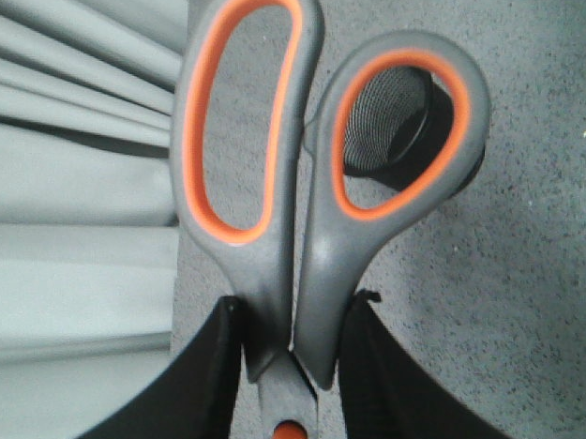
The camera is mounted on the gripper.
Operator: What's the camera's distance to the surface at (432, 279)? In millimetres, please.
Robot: Roughly 352 millimeters.
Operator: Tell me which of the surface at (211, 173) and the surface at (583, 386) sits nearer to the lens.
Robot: The surface at (583, 386).
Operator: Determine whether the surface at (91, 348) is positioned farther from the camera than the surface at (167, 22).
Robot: No.
